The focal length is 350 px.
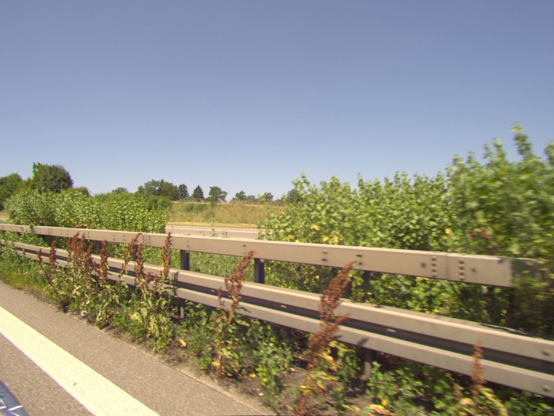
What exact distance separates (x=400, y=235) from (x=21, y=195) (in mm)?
19172

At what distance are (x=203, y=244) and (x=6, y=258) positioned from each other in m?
5.72

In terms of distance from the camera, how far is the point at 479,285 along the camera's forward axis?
2.32 meters

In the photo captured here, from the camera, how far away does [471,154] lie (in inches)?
110

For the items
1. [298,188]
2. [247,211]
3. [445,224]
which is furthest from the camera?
[247,211]

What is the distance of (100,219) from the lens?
7.34m

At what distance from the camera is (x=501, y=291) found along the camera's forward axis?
7.99ft

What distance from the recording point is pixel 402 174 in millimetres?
4290

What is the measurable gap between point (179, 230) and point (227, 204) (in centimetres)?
3286

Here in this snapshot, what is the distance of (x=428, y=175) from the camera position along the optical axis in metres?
3.97

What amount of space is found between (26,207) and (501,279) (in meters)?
9.95

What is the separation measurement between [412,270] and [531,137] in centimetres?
112

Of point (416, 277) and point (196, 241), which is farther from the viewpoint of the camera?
point (196, 241)

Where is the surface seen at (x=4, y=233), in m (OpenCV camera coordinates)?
(-8.57, 0.79, 10.47)

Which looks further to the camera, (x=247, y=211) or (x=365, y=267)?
(x=247, y=211)

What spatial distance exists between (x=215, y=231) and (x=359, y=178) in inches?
124

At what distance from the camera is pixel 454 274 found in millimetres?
2437

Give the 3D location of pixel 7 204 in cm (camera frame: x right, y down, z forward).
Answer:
(-756, -11, 933)

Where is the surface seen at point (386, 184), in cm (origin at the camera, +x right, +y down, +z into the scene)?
(132, -28, 425)

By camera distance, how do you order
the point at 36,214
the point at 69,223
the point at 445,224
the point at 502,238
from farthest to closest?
1. the point at 445,224
2. the point at 36,214
3. the point at 69,223
4. the point at 502,238

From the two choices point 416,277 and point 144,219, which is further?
point 144,219

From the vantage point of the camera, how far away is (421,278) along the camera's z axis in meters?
2.57

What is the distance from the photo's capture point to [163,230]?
7.97 meters
